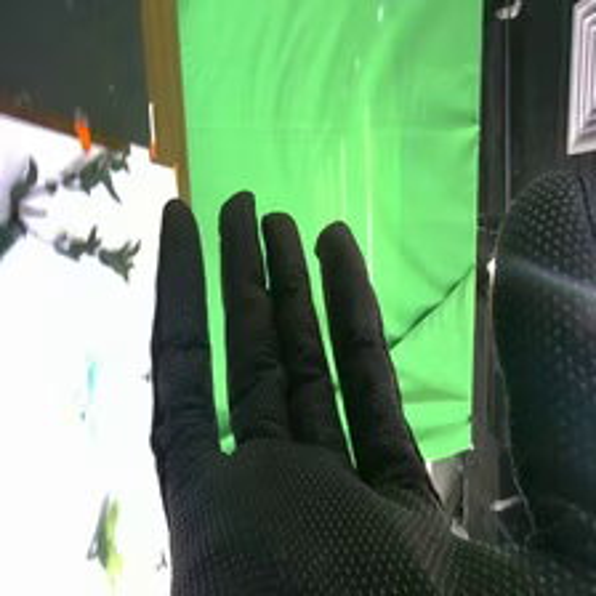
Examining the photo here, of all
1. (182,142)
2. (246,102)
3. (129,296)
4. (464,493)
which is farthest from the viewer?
(464,493)

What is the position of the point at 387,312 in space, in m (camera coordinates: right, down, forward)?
(0.389, 0.042, 1.355)

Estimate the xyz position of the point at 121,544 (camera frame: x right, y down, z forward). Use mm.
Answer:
(-158, 123, 262)

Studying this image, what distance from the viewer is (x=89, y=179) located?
241 mm

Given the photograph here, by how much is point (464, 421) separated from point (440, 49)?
3.164 feet

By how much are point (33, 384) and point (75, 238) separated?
6.8cm

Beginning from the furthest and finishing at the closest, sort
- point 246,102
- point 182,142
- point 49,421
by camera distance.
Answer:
1. point 246,102
2. point 182,142
3. point 49,421

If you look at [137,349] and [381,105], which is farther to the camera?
[381,105]

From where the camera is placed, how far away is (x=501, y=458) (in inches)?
103.85

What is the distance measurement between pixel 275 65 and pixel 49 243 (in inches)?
44.40

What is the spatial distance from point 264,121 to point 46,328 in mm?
1108

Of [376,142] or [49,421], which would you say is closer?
[49,421]

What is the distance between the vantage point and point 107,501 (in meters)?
0.249

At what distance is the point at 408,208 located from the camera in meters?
1.300

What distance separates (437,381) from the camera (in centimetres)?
141.0

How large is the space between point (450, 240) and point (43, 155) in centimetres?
140.0

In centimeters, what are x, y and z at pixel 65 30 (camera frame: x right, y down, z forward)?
(-17.5, -11.1, 22.1)

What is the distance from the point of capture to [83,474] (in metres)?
0.224

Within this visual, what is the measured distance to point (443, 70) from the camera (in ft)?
4.120

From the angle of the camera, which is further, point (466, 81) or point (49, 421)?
point (466, 81)

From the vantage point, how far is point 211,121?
3.982 ft

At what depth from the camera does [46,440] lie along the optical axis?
0.194 m

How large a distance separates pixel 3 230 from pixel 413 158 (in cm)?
132.1
